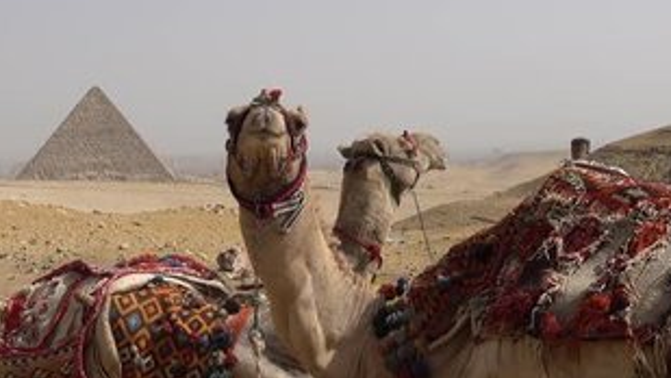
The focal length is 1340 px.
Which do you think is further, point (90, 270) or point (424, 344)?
point (90, 270)

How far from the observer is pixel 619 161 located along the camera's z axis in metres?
30.2

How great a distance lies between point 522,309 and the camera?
4.39m

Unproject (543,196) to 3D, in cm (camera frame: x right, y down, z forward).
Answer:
(74, 3, 488)

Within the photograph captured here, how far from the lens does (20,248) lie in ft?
50.3

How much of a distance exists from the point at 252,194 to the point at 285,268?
0.31m

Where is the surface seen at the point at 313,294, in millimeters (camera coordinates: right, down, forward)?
(-81, 387, 4919)

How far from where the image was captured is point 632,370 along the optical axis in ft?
13.6

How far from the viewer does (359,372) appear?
498cm

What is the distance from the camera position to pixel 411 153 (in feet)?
18.7

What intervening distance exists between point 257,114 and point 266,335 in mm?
2356

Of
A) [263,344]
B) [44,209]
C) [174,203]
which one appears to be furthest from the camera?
[174,203]

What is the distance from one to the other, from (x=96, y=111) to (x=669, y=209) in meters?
55.9

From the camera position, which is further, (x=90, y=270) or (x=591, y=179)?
(x=90, y=270)

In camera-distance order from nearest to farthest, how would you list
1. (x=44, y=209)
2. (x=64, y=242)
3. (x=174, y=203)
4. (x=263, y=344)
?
(x=263, y=344)
(x=64, y=242)
(x=44, y=209)
(x=174, y=203)

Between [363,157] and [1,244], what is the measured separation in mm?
11468

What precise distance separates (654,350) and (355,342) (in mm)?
1243

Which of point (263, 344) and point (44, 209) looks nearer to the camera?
point (263, 344)

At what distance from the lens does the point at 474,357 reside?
4.57 metres

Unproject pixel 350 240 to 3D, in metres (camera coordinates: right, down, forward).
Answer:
(0.06, 0.21, 5.57)

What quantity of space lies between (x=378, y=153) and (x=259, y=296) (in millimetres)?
1276

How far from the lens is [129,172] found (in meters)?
56.9

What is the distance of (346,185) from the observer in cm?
571
